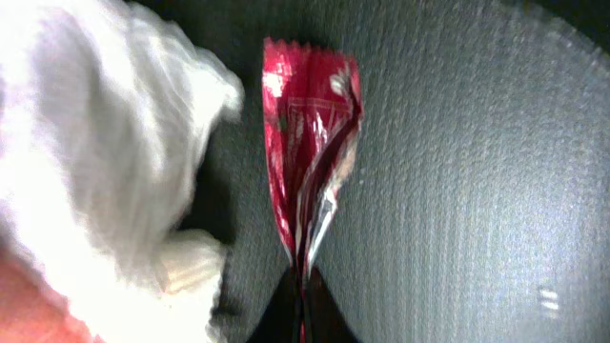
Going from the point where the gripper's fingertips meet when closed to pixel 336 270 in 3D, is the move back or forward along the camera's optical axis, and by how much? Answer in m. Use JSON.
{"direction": "forward", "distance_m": 0.020}

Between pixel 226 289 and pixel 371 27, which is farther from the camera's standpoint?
pixel 226 289

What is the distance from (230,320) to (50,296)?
2.43 inches

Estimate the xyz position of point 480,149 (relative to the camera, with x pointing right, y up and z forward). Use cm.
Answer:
(5.5, 0.7, 9.7)

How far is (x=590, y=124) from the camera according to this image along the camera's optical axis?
9.4cm

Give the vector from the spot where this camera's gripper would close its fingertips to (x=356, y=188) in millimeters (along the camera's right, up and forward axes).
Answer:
(18, 28, 8)

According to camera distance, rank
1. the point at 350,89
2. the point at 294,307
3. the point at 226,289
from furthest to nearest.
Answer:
the point at 226,289 > the point at 350,89 > the point at 294,307

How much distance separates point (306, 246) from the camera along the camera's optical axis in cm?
9.3

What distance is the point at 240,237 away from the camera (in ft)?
0.361

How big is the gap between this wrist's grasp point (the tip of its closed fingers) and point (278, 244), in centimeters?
2.0

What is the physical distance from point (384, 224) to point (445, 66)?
5.4cm

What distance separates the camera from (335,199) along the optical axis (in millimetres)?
99

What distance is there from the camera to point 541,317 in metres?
0.122

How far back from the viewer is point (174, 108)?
0.091 metres

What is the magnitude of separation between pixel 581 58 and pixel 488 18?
0.030 metres

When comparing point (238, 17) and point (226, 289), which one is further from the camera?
point (226, 289)

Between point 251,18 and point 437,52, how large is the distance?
53mm

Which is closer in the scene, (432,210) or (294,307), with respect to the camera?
(294,307)

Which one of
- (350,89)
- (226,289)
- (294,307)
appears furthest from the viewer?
(226,289)

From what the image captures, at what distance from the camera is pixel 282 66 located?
0.086 m

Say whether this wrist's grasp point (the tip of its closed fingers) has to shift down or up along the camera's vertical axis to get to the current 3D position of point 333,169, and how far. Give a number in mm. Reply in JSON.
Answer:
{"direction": "up", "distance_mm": 35}

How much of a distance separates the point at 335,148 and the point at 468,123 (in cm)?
4.2

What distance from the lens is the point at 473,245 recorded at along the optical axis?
0.110 meters

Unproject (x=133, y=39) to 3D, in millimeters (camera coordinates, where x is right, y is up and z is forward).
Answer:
(-46, 36, 83)

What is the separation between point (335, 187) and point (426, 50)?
0.155 ft

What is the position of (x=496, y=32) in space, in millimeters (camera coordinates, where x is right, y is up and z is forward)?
(52, 39, 85)

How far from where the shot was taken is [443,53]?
0.287 feet
